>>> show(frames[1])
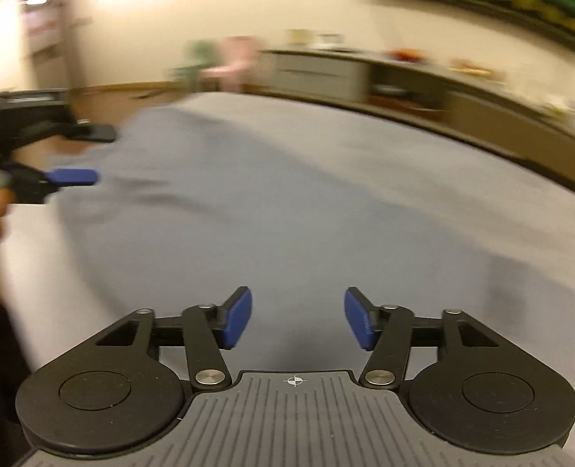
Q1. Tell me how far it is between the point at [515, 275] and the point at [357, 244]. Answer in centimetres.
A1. I get 21.1 centimetres.

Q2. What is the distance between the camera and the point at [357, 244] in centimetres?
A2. Roughly 31.8 centimetres.

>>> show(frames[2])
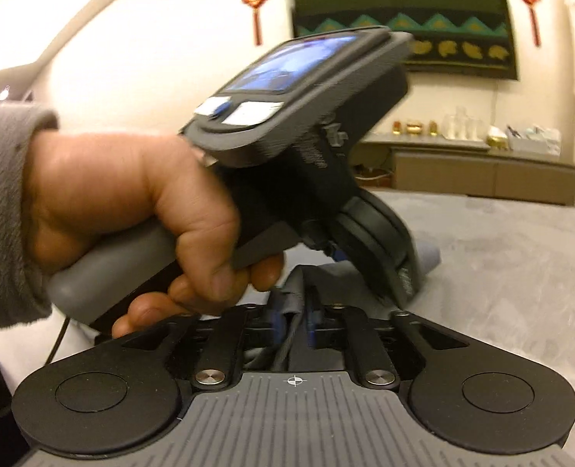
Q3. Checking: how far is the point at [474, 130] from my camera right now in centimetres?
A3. Roughly 143.5 centimetres from the viewpoint.

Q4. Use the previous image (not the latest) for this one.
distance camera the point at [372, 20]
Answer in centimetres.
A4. The camera is 132.9 centimetres from the point at [372, 20].

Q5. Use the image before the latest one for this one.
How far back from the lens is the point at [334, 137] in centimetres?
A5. Depth: 54.1 centimetres.

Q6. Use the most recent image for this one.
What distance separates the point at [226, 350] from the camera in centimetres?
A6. It's about 7.1 centimetres away.

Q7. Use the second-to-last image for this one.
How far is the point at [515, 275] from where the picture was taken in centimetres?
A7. Roughly 26.8 centimetres from the viewpoint.

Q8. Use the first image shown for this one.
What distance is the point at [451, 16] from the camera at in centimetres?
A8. 106.3 centimetres or so.

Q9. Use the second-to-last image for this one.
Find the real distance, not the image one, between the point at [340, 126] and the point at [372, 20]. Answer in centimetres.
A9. Estimated: 134.5 centimetres.

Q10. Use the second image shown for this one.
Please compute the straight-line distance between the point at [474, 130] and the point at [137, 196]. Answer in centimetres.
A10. Just about 191.3 centimetres.

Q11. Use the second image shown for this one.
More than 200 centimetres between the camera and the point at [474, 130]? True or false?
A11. false

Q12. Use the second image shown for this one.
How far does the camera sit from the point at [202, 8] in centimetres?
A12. Looks like 164.0 centimetres.

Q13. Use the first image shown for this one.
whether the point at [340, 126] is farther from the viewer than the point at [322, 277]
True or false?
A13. true

